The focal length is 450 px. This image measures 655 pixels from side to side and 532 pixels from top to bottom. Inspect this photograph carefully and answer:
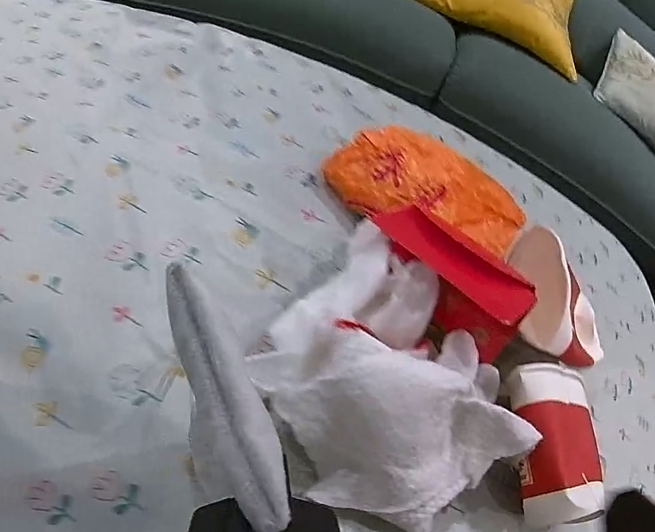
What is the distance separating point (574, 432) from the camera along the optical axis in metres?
0.216

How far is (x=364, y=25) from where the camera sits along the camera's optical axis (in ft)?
2.490

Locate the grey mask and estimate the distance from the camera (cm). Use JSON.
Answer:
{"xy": [228, 402], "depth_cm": 9.7}

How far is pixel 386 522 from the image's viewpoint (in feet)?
0.633

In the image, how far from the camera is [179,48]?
385 millimetres

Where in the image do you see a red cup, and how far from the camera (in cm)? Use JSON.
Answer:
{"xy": [558, 453], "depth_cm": 20.2}

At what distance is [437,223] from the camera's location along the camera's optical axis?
9.49 inches

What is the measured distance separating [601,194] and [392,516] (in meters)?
0.872

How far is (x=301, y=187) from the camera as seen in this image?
313 mm

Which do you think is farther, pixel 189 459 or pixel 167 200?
pixel 167 200

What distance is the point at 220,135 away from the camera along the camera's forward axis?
0.320m

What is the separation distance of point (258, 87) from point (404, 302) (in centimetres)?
25.7

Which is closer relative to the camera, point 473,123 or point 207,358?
point 207,358

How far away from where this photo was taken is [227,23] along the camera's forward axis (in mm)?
764

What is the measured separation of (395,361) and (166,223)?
6.19 inches

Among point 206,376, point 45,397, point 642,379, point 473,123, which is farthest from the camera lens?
point 473,123

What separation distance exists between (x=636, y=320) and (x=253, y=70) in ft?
1.447

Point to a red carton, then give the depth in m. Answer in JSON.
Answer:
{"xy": [462, 284], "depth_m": 0.214}

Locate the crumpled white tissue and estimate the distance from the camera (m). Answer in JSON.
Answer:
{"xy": [381, 417], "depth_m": 0.176}

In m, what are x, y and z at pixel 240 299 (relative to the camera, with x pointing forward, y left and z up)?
(0.241, 0.047, -0.018)

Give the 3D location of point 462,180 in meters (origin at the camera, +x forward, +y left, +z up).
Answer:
(0.311, -0.097, 0.063)

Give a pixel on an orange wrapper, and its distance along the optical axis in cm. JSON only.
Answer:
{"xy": [426, 189], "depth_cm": 30.2}
